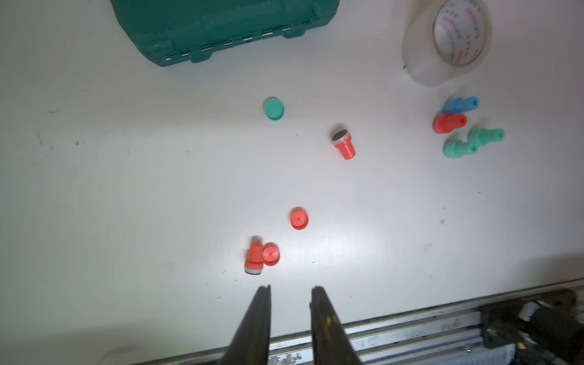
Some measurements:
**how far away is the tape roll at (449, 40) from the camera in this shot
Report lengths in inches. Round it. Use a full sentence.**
The camera sees the tape roll at (449, 40) at a depth of 12 inches.

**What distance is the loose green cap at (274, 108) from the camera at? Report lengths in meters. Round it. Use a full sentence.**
Seen from the camera, the loose green cap at (274, 108) lies at a depth of 0.28 meters.

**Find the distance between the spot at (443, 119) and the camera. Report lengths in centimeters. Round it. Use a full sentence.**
The depth of the spot at (443, 119) is 30 centimeters.

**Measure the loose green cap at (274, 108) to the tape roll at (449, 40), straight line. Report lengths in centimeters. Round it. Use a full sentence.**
In the real scene, the loose green cap at (274, 108) and the tape roll at (449, 40) are separated by 28 centimeters, point to point.

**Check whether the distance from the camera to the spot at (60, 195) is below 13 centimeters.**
nope

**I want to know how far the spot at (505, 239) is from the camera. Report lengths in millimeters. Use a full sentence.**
The spot at (505, 239) sits 352 millimeters from the camera.

